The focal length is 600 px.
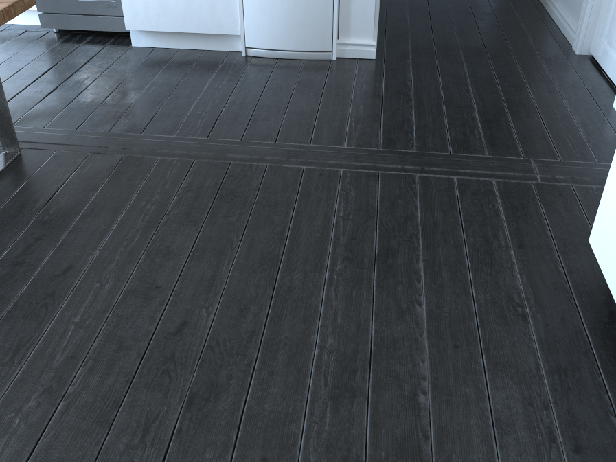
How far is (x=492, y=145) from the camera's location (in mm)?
2966

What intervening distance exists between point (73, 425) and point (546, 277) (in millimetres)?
1611

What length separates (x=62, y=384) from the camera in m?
1.86

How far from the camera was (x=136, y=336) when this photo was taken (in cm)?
200

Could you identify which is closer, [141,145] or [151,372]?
[151,372]

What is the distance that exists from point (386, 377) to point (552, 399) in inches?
18.7

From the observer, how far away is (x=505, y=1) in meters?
4.89

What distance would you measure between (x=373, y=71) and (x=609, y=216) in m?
2.04

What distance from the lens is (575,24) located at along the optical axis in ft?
13.3

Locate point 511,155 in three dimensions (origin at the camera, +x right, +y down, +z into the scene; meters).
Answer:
(0.98, -0.36, 2.89)

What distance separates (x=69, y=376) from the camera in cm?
188

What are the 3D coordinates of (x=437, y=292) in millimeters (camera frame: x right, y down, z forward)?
(454, 210, 2154)

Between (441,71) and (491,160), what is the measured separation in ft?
3.56

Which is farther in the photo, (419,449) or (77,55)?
(77,55)

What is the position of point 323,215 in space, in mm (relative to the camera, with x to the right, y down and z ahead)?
(65, -64, 2504)

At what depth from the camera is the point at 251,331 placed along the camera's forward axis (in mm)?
2014

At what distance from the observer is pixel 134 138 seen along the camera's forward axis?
3.01m

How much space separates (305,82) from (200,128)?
798 mm

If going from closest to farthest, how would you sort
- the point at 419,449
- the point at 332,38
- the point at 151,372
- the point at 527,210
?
the point at 419,449 → the point at 151,372 → the point at 527,210 → the point at 332,38

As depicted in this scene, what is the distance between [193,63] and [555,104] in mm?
2214

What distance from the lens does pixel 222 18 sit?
3765mm

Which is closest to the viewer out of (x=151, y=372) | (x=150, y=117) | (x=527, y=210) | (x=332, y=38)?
(x=151, y=372)
